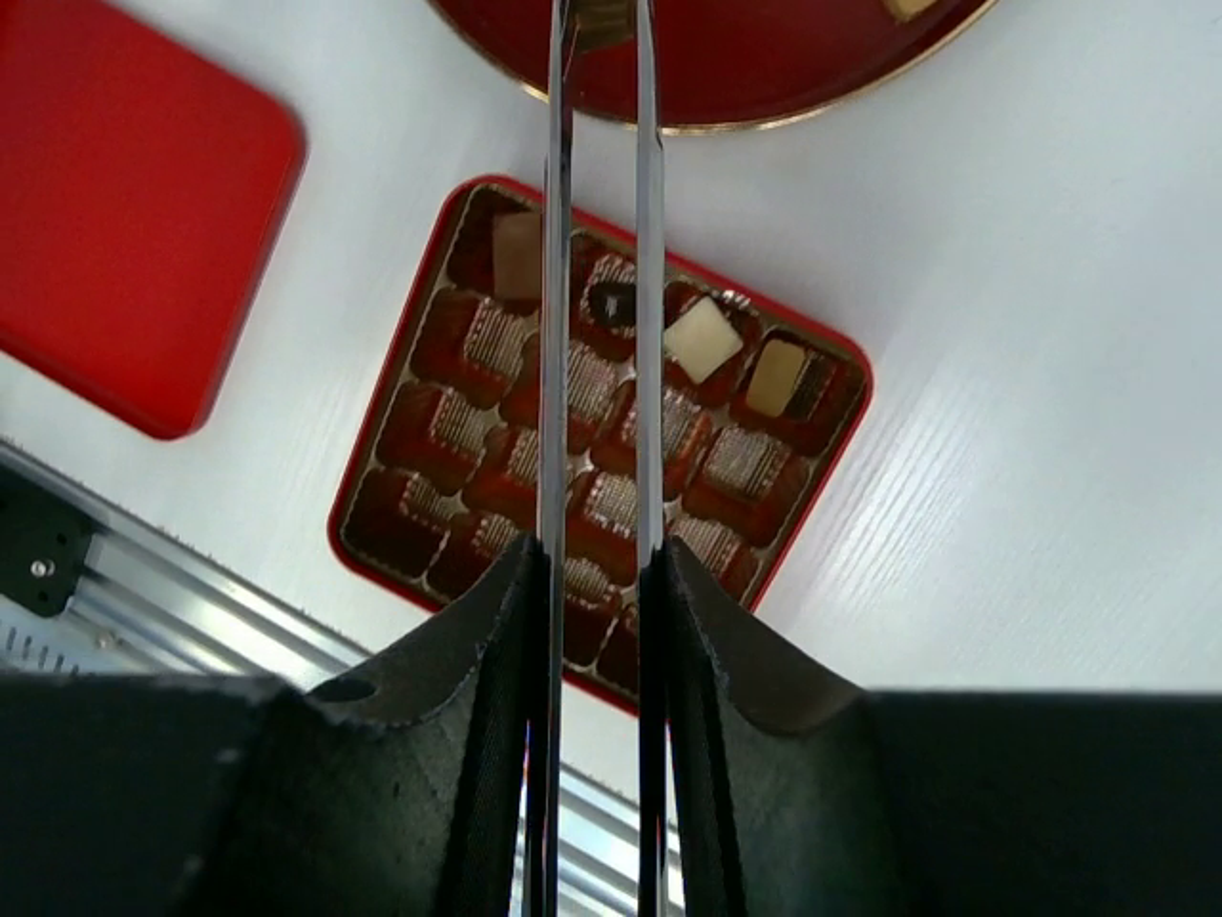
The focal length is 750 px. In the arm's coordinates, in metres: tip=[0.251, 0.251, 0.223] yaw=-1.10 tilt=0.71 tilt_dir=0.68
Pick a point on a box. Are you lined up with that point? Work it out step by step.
Box: at (436, 425)
Spot straight below the gripper: (685, 422)
Gap right in the image ≈ -0.115 m
Gap up in the image ≈ -0.003 m
Image right, in the arm's axes = (cos(yaw), sin(yaw)) = (cos(-1.10), sin(-1.10)) = (0.454, -0.891)
Image up, in the arm's axes = (-sin(yaw), cos(yaw)) = (0.891, 0.454)
Move = gap right · image right + gap up · image up = -0.115 · (0.454, -0.891) + (-0.003) · (0.891, 0.454) = (-0.055, 0.101) m
New position = tip + move = (0.251, 0.251) + (-0.055, 0.101) = (0.196, 0.352) m
Distance to move = √((-0.055)² + 0.101²) = 0.115 m
Lined up (within 0.02 m)? 0.115 ≥ 0.02, so no
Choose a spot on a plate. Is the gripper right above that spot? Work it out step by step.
Plate: at (764, 58)
Spot straight below the gripper: (685, 422)
Gap right in the image ≈ 0.031 m
Gap up in the image ≈ 0.153 m
Image right, in the arm's axes = (cos(yaw), sin(yaw)) = (cos(-1.10), sin(-1.10)) = (0.454, -0.891)
Image up, in the arm's axes = (-sin(yaw), cos(yaw)) = (0.891, 0.454)
Move = gap right · image right + gap up · image up = 0.031 · (0.454, -0.891) + 0.153 · (0.891, 0.454) = (0.150, 0.042) m
New position = tip + move = (0.251, 0.251) + (0.150, 0.042) = (0.401, 0.293) m
Distance to move = √(0.150² + 0.042²) = 0.156 m
Lined up (within 0.02 m)? 0.156 ≥ 0.02, so no
